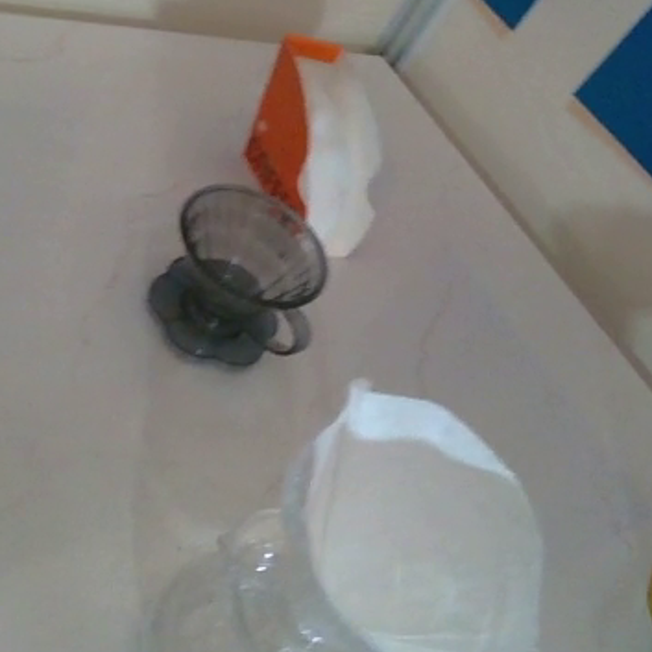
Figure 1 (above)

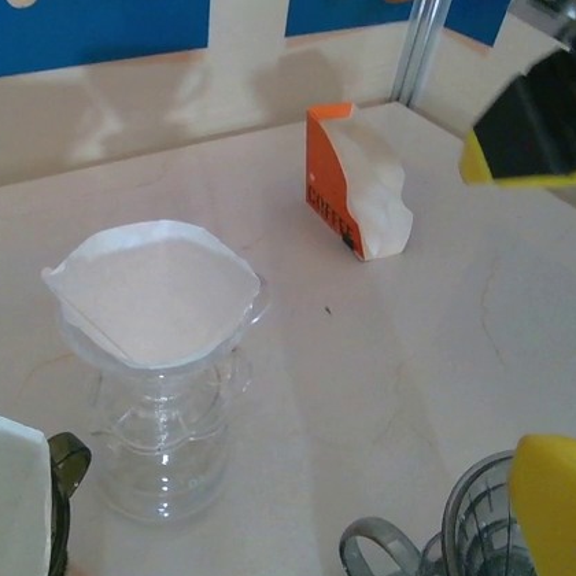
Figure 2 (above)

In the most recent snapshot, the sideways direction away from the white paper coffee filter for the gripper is right.
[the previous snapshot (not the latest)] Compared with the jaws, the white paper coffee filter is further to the right in the image.
